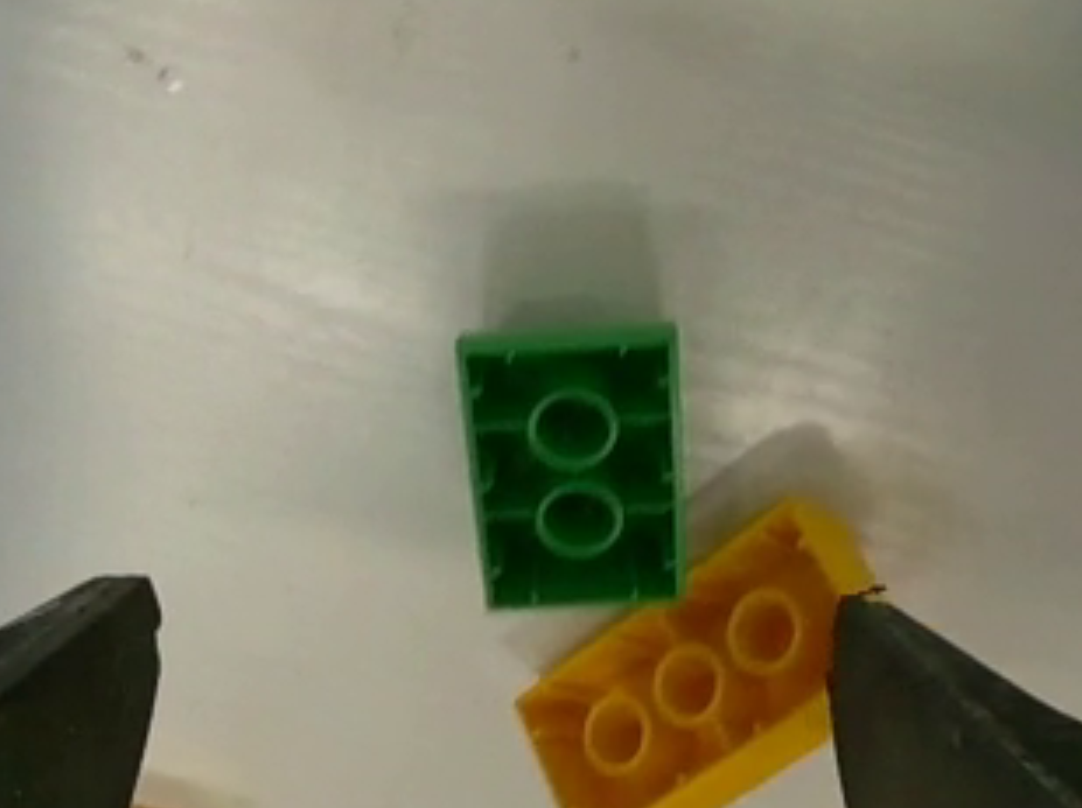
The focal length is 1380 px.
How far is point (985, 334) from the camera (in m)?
0.216
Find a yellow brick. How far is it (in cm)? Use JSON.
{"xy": [691, 701], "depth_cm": 23.0}
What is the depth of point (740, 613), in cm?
22.4
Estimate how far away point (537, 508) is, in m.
0.209
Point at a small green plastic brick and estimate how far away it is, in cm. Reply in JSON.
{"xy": [565, 410], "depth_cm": 20.8}
